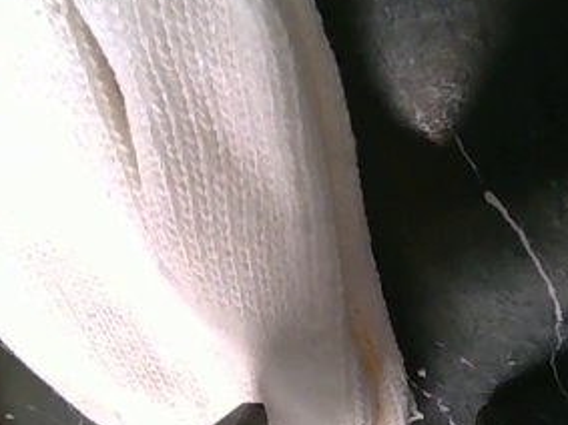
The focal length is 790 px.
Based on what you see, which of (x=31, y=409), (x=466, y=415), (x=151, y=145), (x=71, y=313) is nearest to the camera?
(x=151, y=145)

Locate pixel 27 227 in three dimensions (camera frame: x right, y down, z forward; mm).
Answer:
(-51, 3, 165)

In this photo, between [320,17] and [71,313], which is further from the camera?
[71,313]

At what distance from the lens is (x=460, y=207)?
116mm

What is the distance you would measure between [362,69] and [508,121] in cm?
2.2

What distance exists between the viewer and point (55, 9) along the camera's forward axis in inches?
4.69

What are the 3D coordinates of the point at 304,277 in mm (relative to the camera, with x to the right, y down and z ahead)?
(3, 10, 123)

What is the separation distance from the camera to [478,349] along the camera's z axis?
0.435 ft

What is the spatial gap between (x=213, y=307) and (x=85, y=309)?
0.050m

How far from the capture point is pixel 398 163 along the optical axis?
0.118 metres

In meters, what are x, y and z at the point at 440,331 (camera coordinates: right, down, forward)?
(0.027, 0.021, 0.136)

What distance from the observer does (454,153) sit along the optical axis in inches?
4.37

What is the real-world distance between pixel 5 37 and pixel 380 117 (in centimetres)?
5.8

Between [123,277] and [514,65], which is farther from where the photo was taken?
[123,277]

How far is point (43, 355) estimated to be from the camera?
0.649 feet

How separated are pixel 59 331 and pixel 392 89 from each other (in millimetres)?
108

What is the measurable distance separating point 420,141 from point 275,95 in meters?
0.022

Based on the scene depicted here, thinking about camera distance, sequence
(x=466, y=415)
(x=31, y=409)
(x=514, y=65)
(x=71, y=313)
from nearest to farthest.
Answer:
(x=514, y=65) < (x=466, y=415) < (x=71, y=313) < (x=31, y=409)

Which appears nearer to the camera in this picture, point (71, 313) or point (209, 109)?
point (209, 109)

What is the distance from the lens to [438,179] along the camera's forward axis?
0.115 m

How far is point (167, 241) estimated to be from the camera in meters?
0.128

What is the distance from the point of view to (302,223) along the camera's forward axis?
0.118 meters

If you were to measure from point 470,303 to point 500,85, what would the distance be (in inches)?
1.62
